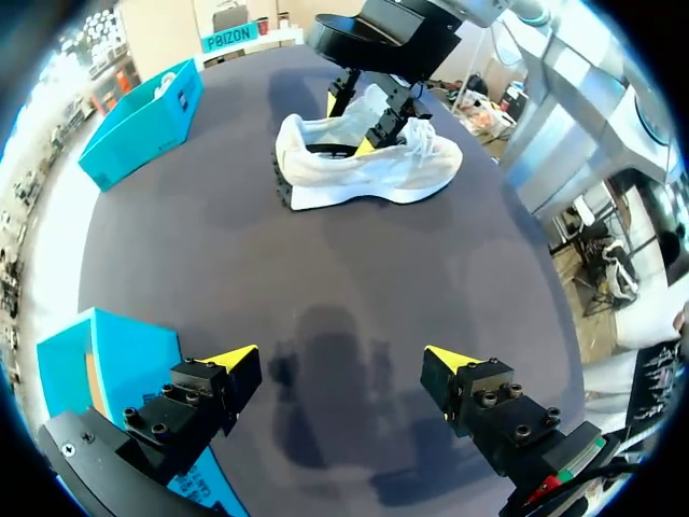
(1) Checking: how far is pixel column 322, row 98 from my camera right now? Roughly is fine. Say it as you would aloud.
Solution: Forty-three centimetres
(2) How far off is pixel column 174, row 315 from whoever took this picture? Roughly is fine. Say it as you would aloud.
Solution: Twenty-four centimetres
(3) Can you tell if pixel column 470, row 289 is closer to the camera than pixel column 226, row 128? Write 1 for yes and 0 for no.
Solution: 1
